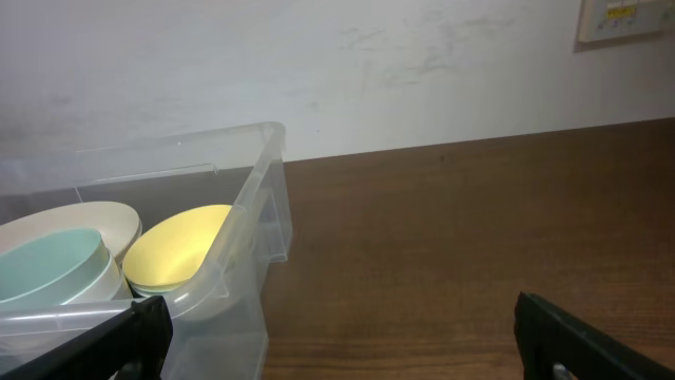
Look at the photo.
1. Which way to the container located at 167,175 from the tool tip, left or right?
Left, as far as I can tell.
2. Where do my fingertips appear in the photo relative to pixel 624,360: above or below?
The fingertips appear above pixel 624,360 in the photo.
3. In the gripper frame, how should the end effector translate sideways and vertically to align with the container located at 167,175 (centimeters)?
The gripper should go 21.1 cm to the left and 9.0 cm down.
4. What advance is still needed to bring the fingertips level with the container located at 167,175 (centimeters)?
The container located at 167,175: 32.0 cm.
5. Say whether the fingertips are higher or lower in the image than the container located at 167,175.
In the image, the fingertips appear lower than the container located at 167,175.
